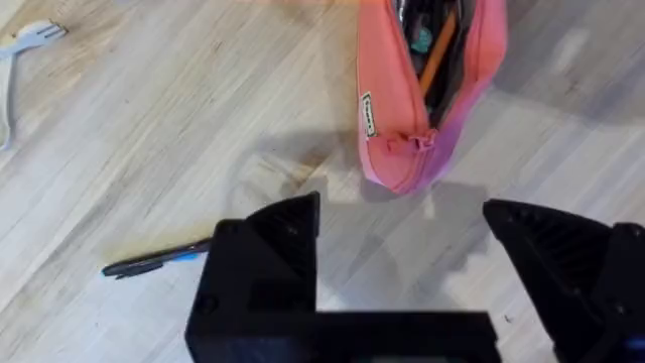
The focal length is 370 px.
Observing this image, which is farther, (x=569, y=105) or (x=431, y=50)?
(x=569, y=105)

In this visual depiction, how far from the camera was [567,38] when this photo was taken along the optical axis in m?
0.328

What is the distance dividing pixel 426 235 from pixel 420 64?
0.495ft

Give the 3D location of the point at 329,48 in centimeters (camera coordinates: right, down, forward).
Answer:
(0.9, -12.6, 34.1)

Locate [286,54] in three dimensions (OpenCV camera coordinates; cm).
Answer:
(-3.1, -12.2, 34.3)

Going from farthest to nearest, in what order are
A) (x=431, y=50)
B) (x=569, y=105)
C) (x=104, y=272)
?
(x=104, y=272) > (x=569, y=105) > (x=431, y=50)

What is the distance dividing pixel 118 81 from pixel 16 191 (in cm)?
14.9

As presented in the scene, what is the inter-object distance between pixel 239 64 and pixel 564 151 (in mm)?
308

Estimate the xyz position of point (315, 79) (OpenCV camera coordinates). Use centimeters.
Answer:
(-0.4, -9.9, 34.2)

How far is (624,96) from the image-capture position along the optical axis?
326mm

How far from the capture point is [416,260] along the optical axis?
13.32 inches

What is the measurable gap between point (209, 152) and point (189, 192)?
0.042 meters

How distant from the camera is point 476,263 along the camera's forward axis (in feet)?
1.100

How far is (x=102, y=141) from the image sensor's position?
35.5cm

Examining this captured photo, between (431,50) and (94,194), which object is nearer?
(431,50)

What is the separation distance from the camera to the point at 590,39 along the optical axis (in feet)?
1.072

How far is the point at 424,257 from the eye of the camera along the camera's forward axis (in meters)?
0.338

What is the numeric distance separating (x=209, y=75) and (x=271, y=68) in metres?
0.060

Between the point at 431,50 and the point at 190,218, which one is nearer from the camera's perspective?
the point at 431,50

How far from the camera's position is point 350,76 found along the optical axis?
34.0 cm

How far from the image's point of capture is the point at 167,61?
1.147 ft

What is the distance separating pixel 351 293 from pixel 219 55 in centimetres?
25.6

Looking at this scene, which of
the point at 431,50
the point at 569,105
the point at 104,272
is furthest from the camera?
the point at 104,272
